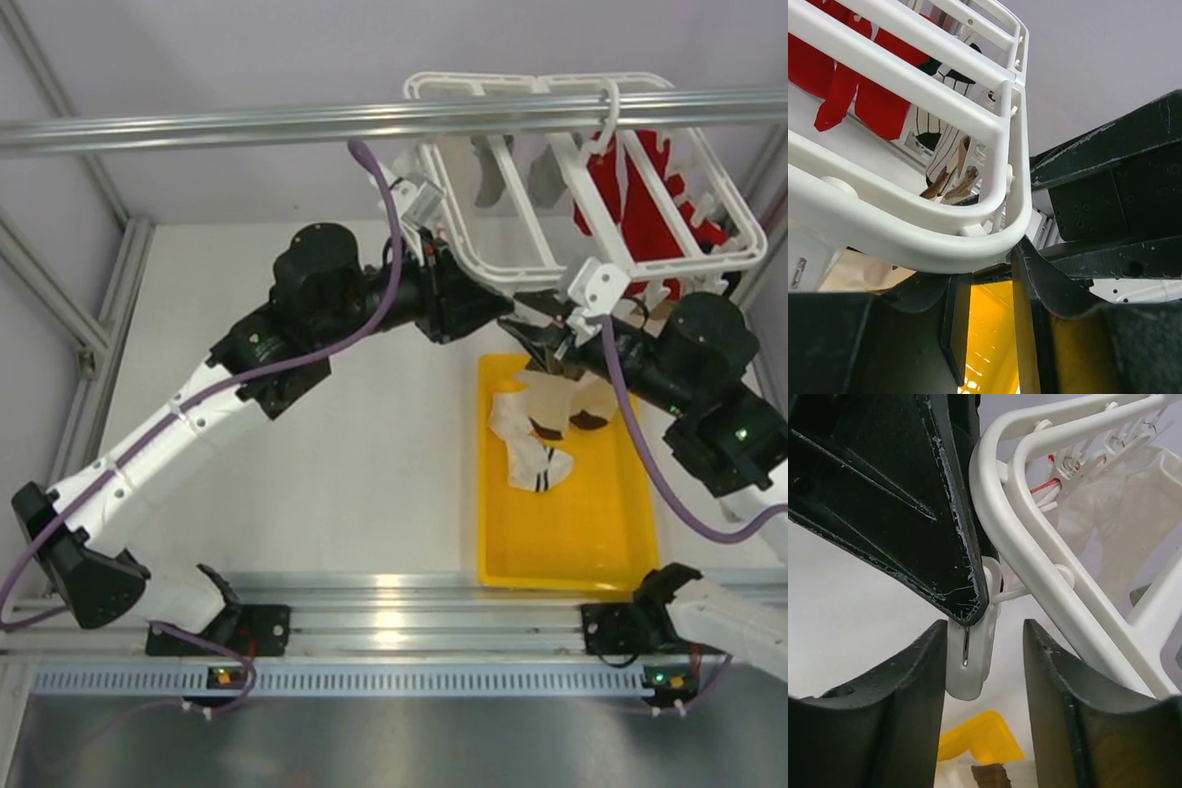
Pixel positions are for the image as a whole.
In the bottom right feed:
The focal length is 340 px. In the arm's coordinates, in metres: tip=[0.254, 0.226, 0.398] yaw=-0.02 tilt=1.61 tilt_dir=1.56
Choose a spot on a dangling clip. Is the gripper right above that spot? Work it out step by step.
Dangling clip: pixel (972, 657)
Going straight down, the gripper lands at: (985, 628)
Gap right in the image ≈ -0.008 m
Gap up in the image ≈ -0.019 m
Image right, in the arm's axes = (cos(yaw), sin(yaw)) = (cos(-0.02), sin(-0.02)) = (1.000, -0.020)
Image up, in the arm's axes = (-sin(yaw), cos(yaw)) = (0.020, 1.000)
Move = gap right × image right + gap up × image up = -0.008 × (1.000, -0.020) + (-0.019) × (0.020, 1.000) = (-0.008, -0.019) m
New position = tip + move = (0.254, 0.226) + (-0.008, -0.019) = (0.246, 0.207) m
Length of the move = √((-0.008)² + (-0.019)²) = 0.021 m
Lined up (within 0.02 m)? 0.021 ≥ 0.02, so no
